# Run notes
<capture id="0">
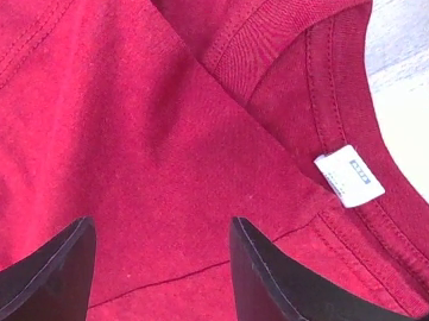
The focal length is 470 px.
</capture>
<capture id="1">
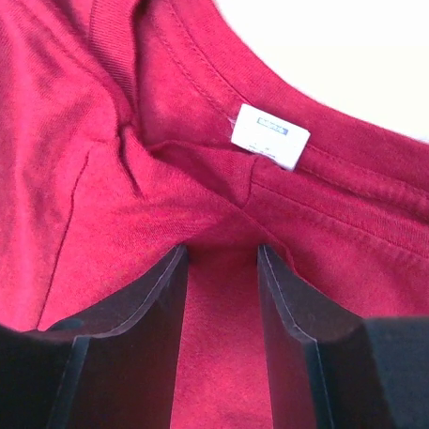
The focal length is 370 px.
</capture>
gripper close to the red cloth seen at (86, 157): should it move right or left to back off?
Right.
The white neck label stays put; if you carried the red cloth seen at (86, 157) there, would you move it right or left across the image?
Right.
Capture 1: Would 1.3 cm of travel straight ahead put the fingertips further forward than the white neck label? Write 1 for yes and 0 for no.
0
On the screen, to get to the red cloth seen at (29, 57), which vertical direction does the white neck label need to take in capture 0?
Up.
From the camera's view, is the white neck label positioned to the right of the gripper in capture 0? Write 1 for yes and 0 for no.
1
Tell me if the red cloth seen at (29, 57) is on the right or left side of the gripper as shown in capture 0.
Left.
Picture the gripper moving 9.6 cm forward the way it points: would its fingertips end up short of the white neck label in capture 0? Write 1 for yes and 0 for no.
0
